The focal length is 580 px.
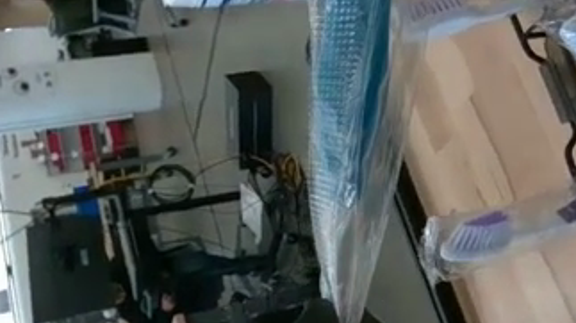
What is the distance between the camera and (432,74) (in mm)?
586

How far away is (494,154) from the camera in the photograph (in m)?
0.50

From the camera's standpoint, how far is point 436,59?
0.58 metres

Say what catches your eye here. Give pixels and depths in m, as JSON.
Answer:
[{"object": "blue toothbrush", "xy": [353, 61], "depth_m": 0.101}]

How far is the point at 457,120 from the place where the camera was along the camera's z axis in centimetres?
54.7

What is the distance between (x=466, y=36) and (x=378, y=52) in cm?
46.7

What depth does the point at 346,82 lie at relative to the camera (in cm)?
10.2

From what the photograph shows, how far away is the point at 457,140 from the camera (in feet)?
1.81

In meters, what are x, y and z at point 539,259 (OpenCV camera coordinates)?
(0.201, 0.079, 0.456)

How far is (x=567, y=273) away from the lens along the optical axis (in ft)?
1.41

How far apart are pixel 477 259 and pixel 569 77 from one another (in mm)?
131

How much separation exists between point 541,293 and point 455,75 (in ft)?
0.70

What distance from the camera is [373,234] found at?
0.334ft

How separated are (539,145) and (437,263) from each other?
0.935 feet

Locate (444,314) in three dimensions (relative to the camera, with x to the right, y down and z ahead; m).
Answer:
(0.155, 0.151, 0.557)
